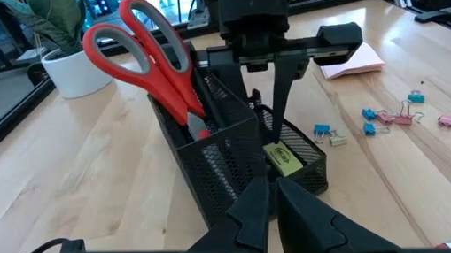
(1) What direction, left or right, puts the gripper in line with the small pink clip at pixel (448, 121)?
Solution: Right.
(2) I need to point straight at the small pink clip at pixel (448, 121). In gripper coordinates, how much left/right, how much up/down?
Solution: Right: 19.2cm, down: 2.6cm.
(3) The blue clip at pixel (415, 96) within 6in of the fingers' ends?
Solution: No.
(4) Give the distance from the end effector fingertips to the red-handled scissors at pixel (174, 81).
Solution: 13.0cm.
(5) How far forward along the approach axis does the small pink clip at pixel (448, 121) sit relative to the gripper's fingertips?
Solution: 17.1cm.
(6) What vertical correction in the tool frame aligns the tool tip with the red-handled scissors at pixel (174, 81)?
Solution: Up: 2.1cm.
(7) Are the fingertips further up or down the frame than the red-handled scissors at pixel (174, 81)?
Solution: Down.
